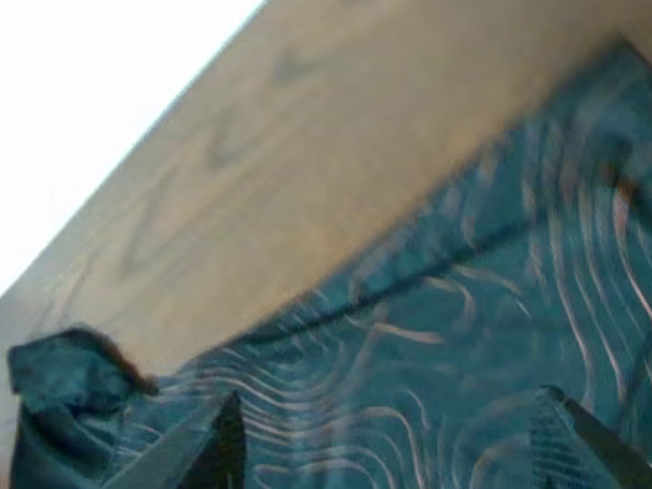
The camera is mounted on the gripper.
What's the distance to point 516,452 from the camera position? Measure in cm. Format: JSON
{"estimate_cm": 29.8}
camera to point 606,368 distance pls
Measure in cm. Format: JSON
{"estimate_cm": 27.6}
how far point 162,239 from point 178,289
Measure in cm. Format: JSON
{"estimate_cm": 5.1}
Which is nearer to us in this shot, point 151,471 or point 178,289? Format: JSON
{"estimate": "point 151,471"}
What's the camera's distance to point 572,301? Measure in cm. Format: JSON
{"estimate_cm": 29.0}
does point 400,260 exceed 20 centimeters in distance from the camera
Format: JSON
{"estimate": true}
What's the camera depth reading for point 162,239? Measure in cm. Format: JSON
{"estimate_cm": 51.3}
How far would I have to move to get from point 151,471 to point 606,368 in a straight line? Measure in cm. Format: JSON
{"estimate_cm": 26.3}
